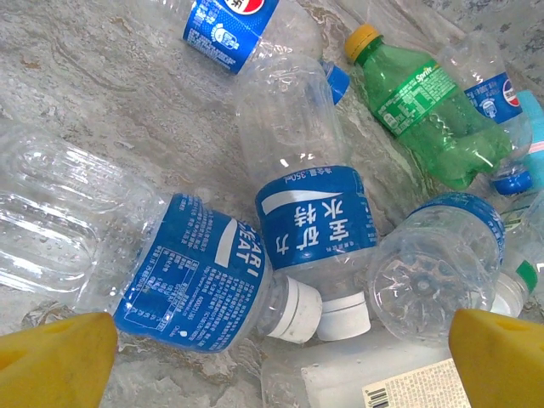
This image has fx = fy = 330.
Horizontal move in the image needed to bring the blue Pocari Sweat label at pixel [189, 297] to the yellow cap at pixel [363, 36]: right.
from the camera's view, the blue Pocari Sweat label is, relative to the barcode, on the left.
Since the blue-labelled bottle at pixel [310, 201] won't move, the blue Pocari Sweat label must go to the right in the image to meet it.
In this shot, the vertical image direction of the blue-labelled bottle with respect to the yellow cap at pixel [363, 36] is down.
Judged by distance to the camera, the yellow cap at pixel [363, 36] versus the blue Pocari Sweat label is farther.
Along the camera's depth axis, the blue-labelled bottle relative to the yellow cap at pixel [363, 36] is closer.
toward the barcode, the camera-relative depth direction for the yellow cap at pixel [363, 36]: closer
